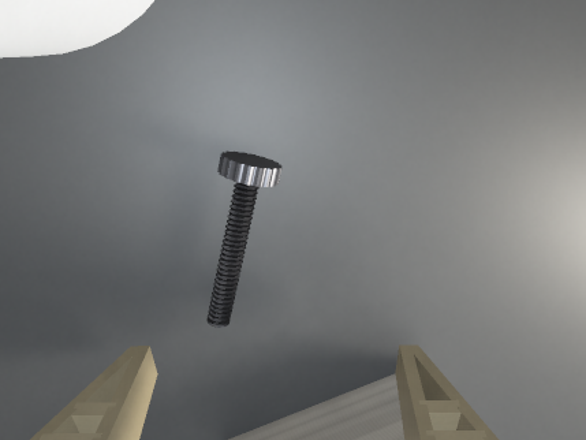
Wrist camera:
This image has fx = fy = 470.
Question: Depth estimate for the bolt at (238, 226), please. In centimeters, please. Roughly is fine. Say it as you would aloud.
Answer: Eleven centimetres

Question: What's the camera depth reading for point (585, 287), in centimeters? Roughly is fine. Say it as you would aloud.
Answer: Fifteen centimetres

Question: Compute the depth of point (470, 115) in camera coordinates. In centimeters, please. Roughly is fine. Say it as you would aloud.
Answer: Twelve centimetres

